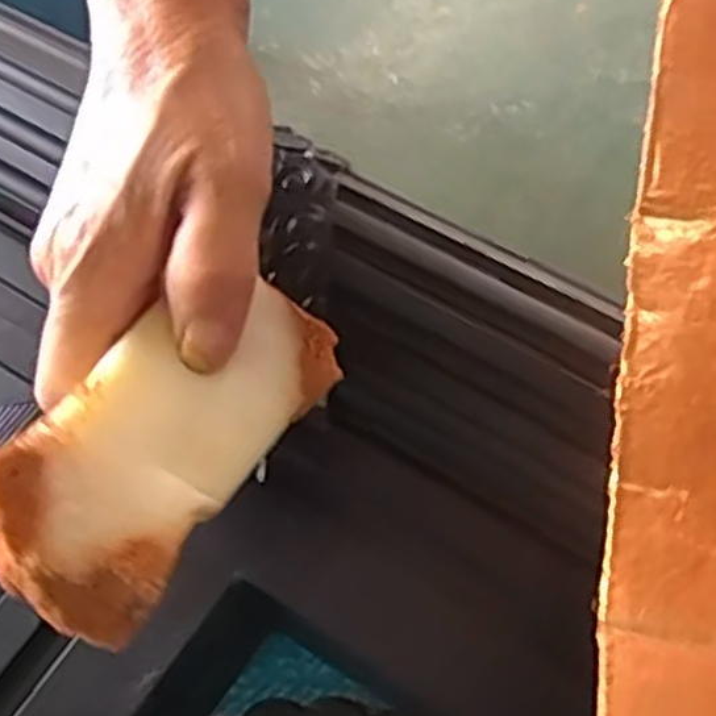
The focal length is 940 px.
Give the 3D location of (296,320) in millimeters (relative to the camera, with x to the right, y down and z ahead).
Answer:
(-17, -10, 261)

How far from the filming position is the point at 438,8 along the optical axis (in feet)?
3.626

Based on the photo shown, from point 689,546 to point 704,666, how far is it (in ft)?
0.058

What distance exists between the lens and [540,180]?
925mm

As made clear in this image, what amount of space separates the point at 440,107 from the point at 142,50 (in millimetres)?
797

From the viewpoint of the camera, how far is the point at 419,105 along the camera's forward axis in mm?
1030

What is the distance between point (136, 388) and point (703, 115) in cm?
14.2

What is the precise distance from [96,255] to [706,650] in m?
0.177

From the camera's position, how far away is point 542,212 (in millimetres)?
897

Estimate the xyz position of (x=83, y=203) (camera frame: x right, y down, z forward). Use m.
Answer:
(-0.071, -0.039, 0.246)

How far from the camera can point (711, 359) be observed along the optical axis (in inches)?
5.65

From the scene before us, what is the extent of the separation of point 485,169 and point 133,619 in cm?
80.2

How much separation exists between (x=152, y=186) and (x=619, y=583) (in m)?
0.164

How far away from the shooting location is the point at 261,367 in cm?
25.2

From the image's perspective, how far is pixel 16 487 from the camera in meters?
0.203

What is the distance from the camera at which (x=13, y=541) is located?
0.198m

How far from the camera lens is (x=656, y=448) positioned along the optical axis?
133 millimetres

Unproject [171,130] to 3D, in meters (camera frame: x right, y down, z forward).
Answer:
(-0.047, -0.057, 0.242)
